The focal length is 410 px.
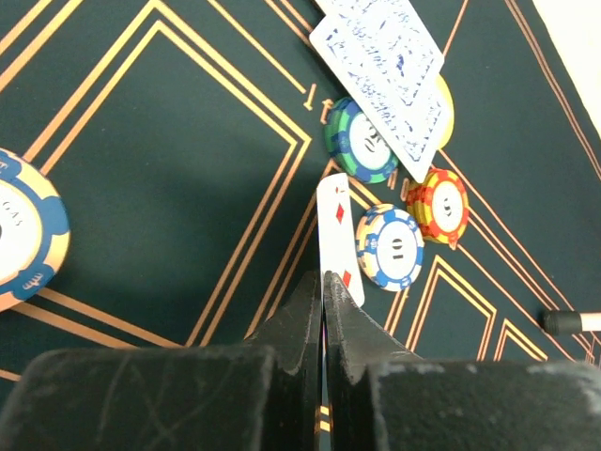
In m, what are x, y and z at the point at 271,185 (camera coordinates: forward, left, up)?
(0.168, 0.011, 0.016)

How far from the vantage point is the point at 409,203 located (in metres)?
0.21

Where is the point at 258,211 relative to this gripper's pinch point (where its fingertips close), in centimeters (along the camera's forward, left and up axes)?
(1.6, 2.4, 3.4)

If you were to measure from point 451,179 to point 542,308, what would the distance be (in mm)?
169

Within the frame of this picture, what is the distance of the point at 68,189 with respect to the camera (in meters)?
0.13

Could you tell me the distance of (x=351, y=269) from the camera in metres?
0.17

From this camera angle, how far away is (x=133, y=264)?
0.14 m

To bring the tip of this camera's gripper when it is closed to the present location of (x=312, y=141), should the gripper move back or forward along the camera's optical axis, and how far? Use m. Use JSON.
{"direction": "forward", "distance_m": 0.034}

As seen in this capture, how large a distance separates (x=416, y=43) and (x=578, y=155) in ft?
0.81

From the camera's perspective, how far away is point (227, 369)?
0.03 metres

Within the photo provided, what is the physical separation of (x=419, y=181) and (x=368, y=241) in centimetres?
4.3

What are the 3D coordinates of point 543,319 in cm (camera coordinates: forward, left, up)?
(30.9, -19.3, -7.5)

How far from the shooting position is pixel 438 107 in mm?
226

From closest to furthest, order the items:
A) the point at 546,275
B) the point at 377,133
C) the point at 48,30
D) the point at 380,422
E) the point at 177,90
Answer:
the point at 380,422 < the point at 48,30 < the point at 177,90 < the point at 377,133 < the point at 546,275

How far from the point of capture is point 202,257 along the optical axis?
14.9 centimetres

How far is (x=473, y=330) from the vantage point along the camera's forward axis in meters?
0.25

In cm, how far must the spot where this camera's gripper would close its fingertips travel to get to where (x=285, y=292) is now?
2.6

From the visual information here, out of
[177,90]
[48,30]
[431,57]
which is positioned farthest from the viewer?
[431,57]

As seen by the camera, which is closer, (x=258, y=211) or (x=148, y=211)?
(x=148, y=211)

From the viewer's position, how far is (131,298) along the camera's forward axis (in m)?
0.14

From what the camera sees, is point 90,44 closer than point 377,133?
Yes

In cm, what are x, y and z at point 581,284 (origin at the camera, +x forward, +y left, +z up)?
(35.8, -26.1, -5.4)

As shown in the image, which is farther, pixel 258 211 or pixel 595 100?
pixel 595 100

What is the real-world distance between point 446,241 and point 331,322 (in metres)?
0.14

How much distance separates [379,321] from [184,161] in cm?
12.0

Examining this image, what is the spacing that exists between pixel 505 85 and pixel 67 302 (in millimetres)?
297

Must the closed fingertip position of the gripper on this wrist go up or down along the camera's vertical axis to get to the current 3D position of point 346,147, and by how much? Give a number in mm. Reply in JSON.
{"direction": "up", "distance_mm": 62}
